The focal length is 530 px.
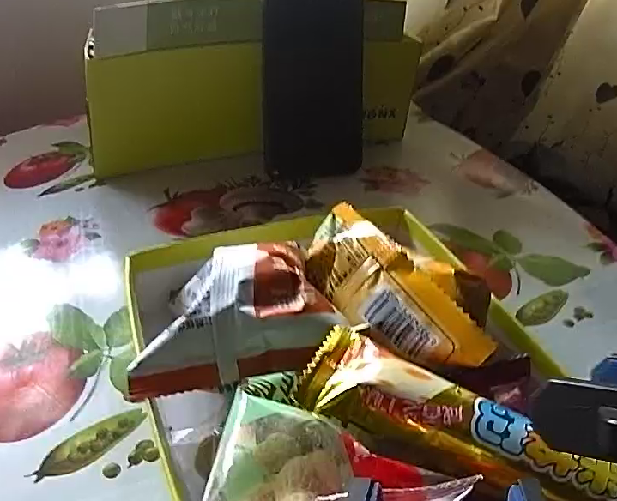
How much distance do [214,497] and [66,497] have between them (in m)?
0.091

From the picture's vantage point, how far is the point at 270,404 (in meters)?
0.142

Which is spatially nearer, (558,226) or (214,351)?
(214,351)

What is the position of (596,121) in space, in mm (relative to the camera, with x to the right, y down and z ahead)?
(462, -238, 774)

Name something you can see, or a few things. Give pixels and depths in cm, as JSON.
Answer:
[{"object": "green box", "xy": [170, 121], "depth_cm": 38.9}, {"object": "phone", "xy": [313, 74], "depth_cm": 37.8}, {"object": "shallow green tray", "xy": [140, 267], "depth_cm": 24.4}]

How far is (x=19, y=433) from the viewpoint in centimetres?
19.9

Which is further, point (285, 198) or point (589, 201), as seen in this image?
point (589, 201)

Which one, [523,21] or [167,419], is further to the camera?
[523,21]

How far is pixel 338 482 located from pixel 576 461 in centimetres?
7.1

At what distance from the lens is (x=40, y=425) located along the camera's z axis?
0.667 feet

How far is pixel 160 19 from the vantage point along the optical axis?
34.4 cm

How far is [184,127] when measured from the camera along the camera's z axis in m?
0.396

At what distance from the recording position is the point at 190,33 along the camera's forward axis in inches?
14.04

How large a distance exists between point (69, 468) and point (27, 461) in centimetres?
2.2

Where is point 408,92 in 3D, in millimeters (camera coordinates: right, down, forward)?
(82, -144, 453)

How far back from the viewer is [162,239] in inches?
12.65

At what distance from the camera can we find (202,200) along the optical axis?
14.36 inches

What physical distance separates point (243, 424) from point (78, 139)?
1.360 ft
